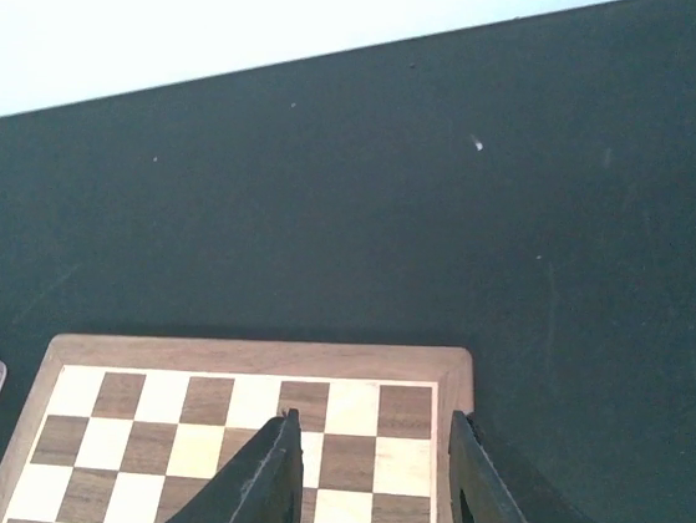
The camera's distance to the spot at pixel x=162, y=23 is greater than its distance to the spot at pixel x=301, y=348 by 6.9 inches.
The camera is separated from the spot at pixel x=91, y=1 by 18.2 inches.
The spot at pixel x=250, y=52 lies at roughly 20.2 inches from the camera.
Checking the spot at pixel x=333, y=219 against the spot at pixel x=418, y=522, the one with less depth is the spot at pixel x=418, y=522.
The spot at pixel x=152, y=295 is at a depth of 14.9 inches.
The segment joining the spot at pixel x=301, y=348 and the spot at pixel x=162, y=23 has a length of 14.6 inches.
